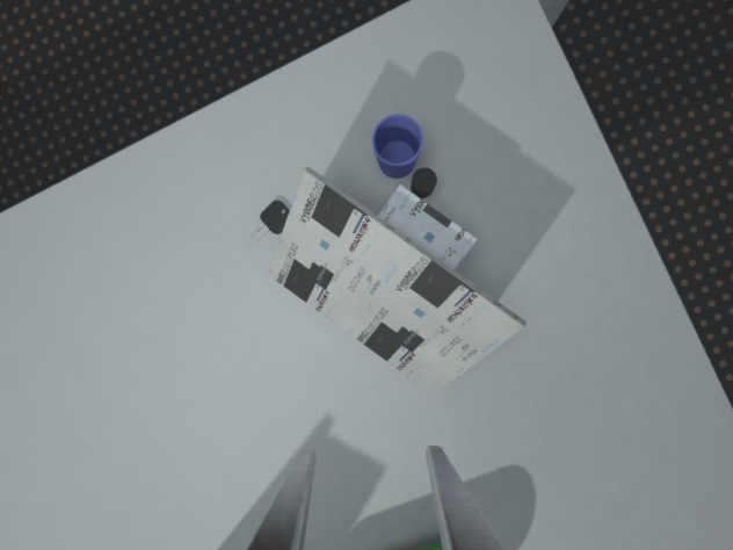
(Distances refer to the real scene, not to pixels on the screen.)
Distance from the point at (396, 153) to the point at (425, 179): 38 mm
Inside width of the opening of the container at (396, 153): 32 mm
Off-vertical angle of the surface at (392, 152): 90°
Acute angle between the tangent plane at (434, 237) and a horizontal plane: 0°
